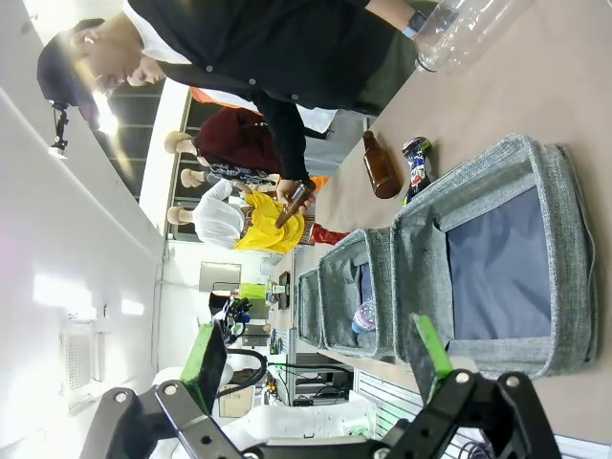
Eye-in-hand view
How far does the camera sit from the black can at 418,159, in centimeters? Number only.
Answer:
53.1
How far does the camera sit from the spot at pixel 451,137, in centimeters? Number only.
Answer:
49.6
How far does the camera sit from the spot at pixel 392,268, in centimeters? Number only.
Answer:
49.7
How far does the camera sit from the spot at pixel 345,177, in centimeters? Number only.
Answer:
101.2
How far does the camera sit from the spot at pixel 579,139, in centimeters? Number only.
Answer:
26.0
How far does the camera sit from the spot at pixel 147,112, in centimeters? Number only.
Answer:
599.5
